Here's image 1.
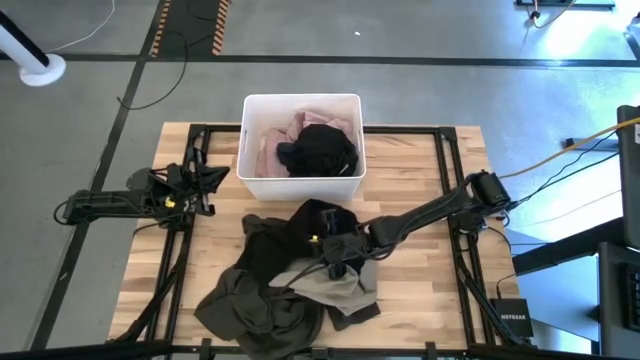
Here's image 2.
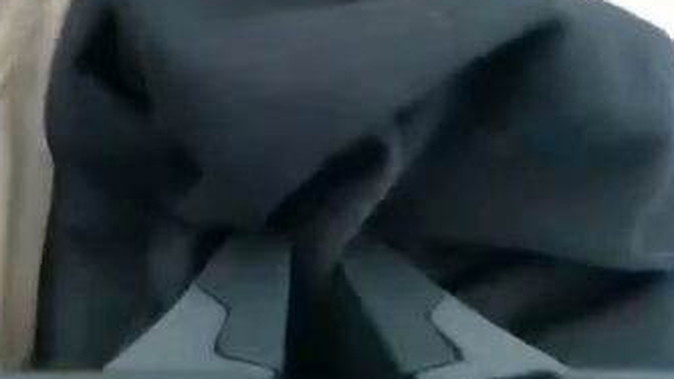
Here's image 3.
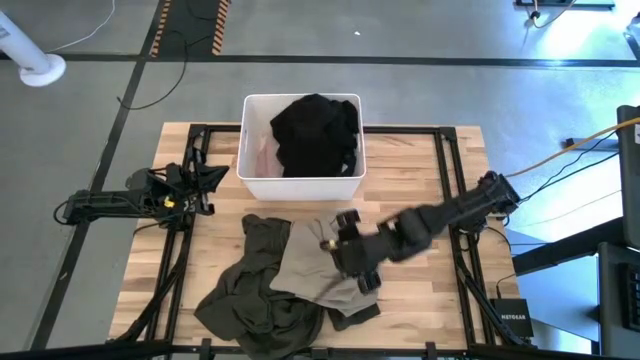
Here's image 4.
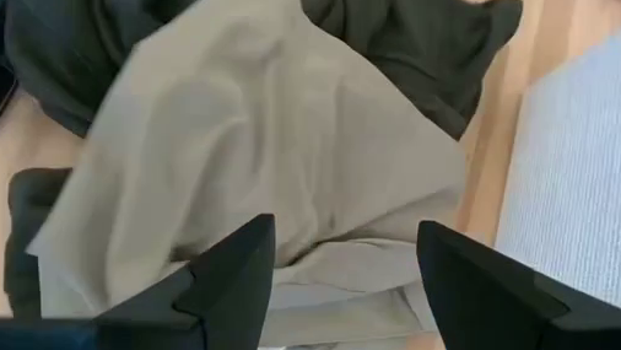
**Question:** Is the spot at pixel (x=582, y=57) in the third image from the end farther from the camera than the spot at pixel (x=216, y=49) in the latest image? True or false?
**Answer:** false

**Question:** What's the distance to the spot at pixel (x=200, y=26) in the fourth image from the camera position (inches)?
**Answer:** 7.0 inches

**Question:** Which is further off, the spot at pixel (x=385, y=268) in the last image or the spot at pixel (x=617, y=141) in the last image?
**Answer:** the spot at pixel (x=617, y=141) in the last image

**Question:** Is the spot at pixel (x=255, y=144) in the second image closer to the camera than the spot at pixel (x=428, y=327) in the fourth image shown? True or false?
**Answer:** true

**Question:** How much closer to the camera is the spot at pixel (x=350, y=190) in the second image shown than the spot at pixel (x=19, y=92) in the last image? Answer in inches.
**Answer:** 8.4 inches

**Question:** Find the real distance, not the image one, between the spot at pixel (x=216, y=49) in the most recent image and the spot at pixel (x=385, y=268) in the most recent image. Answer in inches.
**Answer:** 6.6 inches

